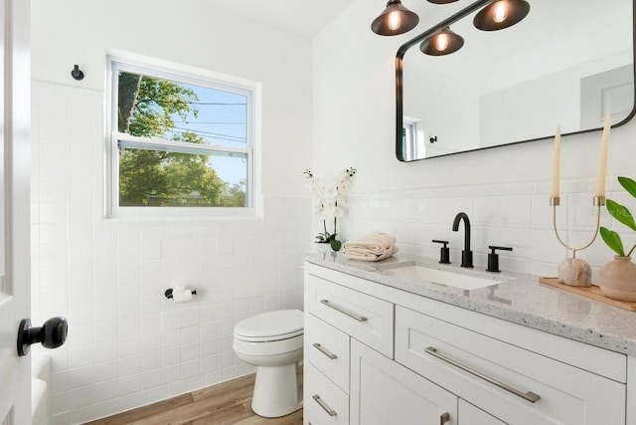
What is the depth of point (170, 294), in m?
1.925
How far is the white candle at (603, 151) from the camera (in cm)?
87.6
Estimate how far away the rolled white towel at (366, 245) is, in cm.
144.3
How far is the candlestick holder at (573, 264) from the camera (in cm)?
94.2
